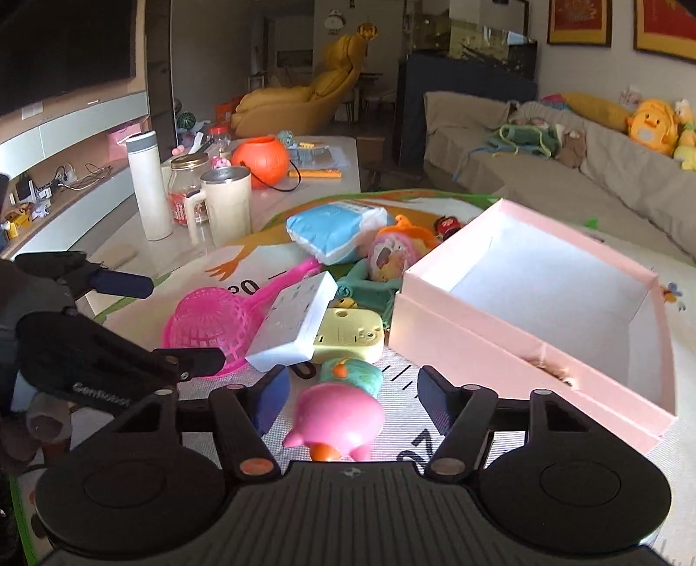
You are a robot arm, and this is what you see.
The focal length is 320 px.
[request] which one closer to camera, point 125,90 or point 502,153?
A) point 125,90
B) point 502,153
[reply] B)
[request] Can you tell me whether the empty pink box seen at 521,344 or the pink toy seen at 336,413 is closer to the camera?
A) the pink toy
B) the empty pink box
[reply] A)
[request] Which is farther from the spot the photo was taken from, point 602,272 or point 415,363?
A) point 602,272
B) point 415,363
[reply] A)
[request] Distance to point 344,130 exceeds distance to point 598,252 by how much?
A) 474.1 cm
B) 290.1 cm
[reply] B)
[request] What's the distance to point 611,212 from the camera position?
A) 127.9 cm
B) 80.5 cm
[reply] B)
